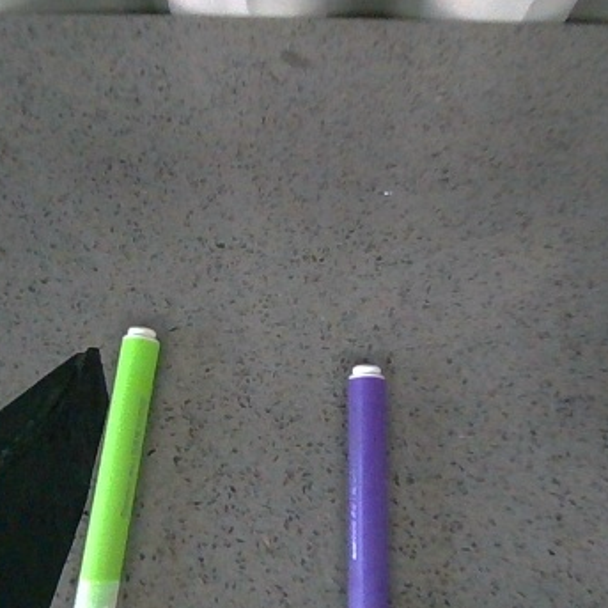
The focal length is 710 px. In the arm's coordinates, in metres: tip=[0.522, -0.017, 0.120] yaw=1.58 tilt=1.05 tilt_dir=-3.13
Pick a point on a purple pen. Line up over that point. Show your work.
Purple pen: pixel (366, 493)
Going straight down, the gripper lands at: (328, 547)
Gap right in the picture ≈ 0.013 m
Gap up in the picture ≈ 0.019 m
Picture right, in the arm's axes = (cos(yaw), sin(yaw)) = (cos(1.58), sin(1.58)) = (-0.009, 1.000)
Picture up, in the arm's axes = (-sin(yaw), cos(yaw)) = (-1.000, -0.009)
Move = gap right * picture right + gap up * picture up = 0.013 * (-0.009, 1.000) + 0.019 * (-1.000, -0.009) = (-0.019, 0.013) m
Goal = tip + move = (0.522, -0.017) + (-0.019, 0.013) = (0.503, -0.004) m
Length of the move = sqrt((-0.019)^2 + 0.013^2) = 0.023 m
Lined up before the move (within 0.02 m)? 0.023 >= 0.02, so no
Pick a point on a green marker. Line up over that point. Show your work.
Green marker: pixel (117, 481)
Going straight down, the gripper lands at: (328, 547)
Gap right in the picture ≈ -0.084 m
Gap up in the picture ≈ 0.021 m
Picture right, in the arm's axes = (cos(yaw), sin(yaw)) = (cos(1.58), sin(1.58)) = (-0.009, 1.000)
Picture up, in the arm's axes = (-sin(yaw), cos(yaw)) = (-1.000, -0.009)
Move = gap right * picture right + gap up * picture up = -0.084 * (-0.009, 1.000) + 0.021 * (-1.000, -0.009) = (-0.020, -0.084) m
Goal = tip + move = (0.522, -0.017) + (-0.020, -0.084) = (0.502, -0.101) m
Length of the move = sqrt((-0.020)^2 + (-0.084)^2) = 0.086 m
Lined up before the move (within 0.02 m)? 0.086 >= 0.02, so no
